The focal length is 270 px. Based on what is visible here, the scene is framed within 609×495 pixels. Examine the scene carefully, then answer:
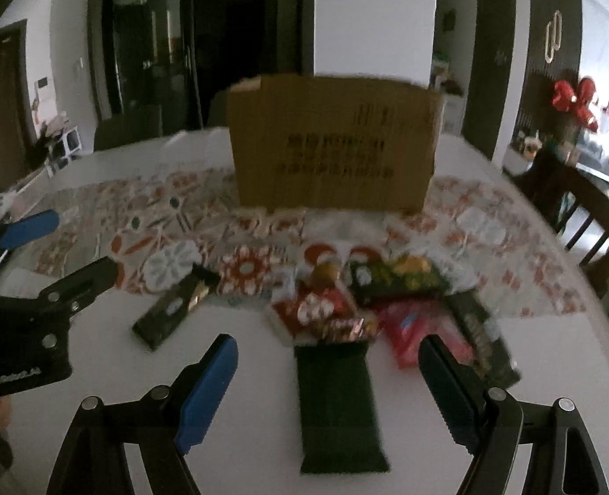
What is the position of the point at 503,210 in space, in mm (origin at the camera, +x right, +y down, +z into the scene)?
(295, -60, 328)

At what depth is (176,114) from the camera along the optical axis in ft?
4.93

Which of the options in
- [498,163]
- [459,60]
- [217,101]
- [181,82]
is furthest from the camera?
[459,60]

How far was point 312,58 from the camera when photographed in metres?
1.13

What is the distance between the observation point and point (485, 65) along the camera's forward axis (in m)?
2.03

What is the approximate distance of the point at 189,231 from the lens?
0.31 meters

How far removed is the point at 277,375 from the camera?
0.570 ft

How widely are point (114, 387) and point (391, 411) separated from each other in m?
0.21

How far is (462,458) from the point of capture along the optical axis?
0.11 metres

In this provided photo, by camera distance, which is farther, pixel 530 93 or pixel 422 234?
pixel 530 93

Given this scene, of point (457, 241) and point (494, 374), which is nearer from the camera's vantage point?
point (494, 374)

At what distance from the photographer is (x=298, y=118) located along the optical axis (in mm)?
258

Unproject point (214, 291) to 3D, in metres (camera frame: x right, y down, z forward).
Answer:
(-0.082, 0.039, 0.237)

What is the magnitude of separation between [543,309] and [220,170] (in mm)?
505

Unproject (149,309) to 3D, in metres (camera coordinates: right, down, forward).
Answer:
(-0.146, 0.055, 0.222)

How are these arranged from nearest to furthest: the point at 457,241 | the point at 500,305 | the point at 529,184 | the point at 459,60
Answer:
the point at 500,305 < the point at 457,241 < the point at 529,184 < the point at 459,60

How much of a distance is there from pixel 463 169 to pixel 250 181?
385 mm

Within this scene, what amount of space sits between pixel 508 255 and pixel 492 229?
5.0 cm

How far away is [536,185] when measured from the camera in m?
0.48

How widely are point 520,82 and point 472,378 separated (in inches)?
106.82

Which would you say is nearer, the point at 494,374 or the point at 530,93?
the point at 494,374

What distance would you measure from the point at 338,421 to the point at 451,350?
0.286ft

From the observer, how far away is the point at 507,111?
5.835ft
